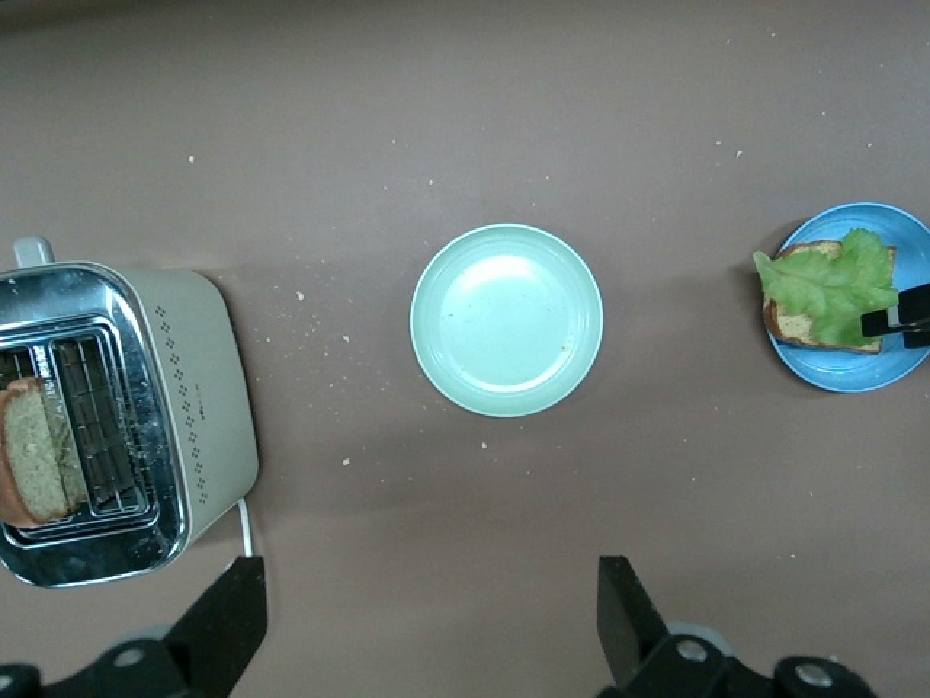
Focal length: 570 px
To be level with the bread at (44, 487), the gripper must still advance 23.3 cm.
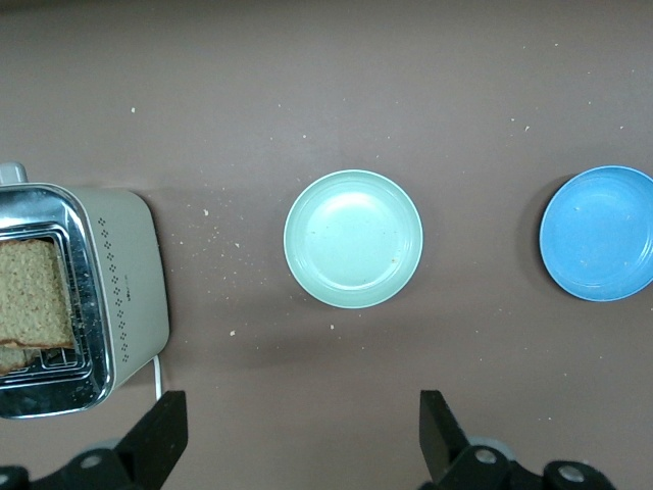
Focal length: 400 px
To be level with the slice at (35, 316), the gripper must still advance 22.6 cm.
